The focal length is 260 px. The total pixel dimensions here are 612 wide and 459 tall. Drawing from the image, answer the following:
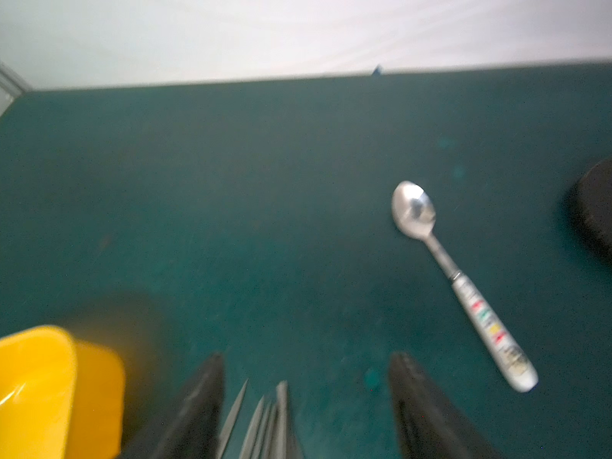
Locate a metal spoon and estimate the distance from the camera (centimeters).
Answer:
[461,278], 25.7 centimeters

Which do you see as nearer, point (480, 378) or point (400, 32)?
point (480, 378)

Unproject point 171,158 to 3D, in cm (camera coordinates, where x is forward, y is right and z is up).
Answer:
(38.7, -20.7, 10.3)

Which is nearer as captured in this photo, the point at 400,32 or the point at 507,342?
the point at 507,342

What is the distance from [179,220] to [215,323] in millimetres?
141

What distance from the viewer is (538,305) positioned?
23.8 cm

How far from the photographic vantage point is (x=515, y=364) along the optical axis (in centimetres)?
21.7

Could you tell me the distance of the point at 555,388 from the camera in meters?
0.209

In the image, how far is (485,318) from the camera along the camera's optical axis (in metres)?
0.237

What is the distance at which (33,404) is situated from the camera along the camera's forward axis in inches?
9.45

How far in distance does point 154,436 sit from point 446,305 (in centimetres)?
25.0

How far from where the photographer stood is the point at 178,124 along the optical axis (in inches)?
16.67

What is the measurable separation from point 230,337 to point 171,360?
0.060 meters

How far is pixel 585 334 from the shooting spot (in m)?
0.224

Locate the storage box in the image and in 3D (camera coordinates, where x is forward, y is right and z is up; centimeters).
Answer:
(7,397), at (24.4, -29.7, -15.6)

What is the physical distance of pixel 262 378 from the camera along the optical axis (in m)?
0.233

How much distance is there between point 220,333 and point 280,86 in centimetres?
37.8

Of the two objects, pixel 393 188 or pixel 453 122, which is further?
pixel 453 122

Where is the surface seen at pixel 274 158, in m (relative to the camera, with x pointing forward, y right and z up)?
(0.365, -0.046, 0.095)
